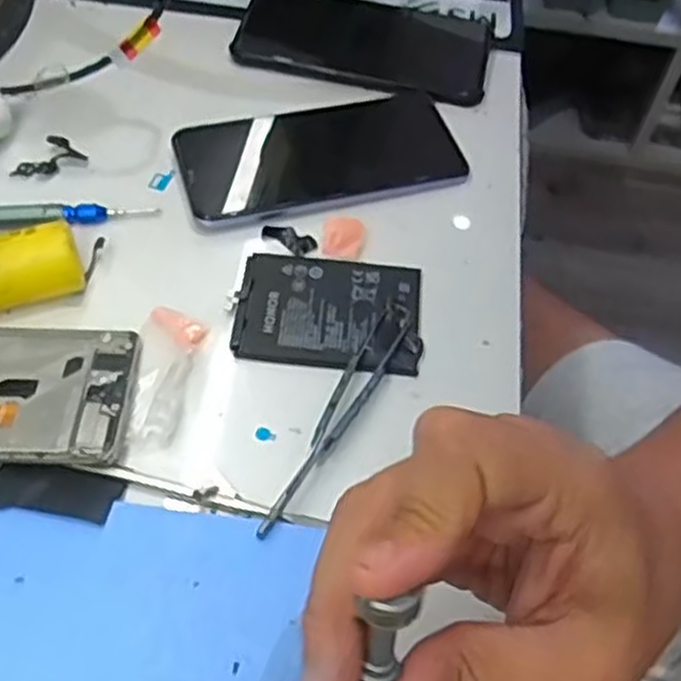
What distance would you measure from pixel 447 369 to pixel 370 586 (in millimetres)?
211

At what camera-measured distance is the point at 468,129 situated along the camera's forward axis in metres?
0.501

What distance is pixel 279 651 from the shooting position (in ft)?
1.019

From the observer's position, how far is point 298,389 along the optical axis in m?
0.387

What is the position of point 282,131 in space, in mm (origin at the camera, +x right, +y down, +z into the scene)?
(-35, -127, 484)

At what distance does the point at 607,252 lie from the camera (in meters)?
1.504

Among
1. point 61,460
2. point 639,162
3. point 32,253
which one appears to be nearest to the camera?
point 61,460

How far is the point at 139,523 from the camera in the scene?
33.7cm

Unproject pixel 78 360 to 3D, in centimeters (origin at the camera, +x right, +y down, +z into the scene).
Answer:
(-12.6, 1.0, 38.6)

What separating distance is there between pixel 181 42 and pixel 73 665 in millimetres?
399

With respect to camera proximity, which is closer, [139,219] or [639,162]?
[139,219]

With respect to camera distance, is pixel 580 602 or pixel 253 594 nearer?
pixel 580 602

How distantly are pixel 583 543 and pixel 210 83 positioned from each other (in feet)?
1.313

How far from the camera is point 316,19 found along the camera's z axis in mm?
570

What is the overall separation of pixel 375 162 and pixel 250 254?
0.112m

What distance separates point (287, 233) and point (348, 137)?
0.294ft

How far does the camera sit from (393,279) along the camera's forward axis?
422 mm

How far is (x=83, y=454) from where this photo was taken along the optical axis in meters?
0.348

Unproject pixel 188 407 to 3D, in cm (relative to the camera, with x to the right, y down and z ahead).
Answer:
(-7.1, 3.1, 37.8)

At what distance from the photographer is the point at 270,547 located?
1.088ft

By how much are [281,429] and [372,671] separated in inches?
6.58

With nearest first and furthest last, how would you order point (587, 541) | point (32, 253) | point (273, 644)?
1. point (587, 541)
2. point (273, 644)
3. point (32, 253)

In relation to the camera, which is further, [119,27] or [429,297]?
[119,27]
